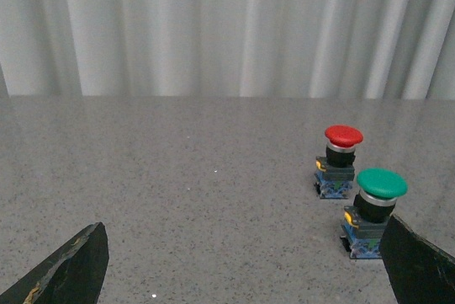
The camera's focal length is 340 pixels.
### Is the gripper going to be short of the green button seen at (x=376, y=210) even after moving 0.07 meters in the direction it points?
yes

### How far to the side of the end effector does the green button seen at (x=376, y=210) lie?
128 millimeters to the right.

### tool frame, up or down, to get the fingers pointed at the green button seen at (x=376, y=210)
Down.

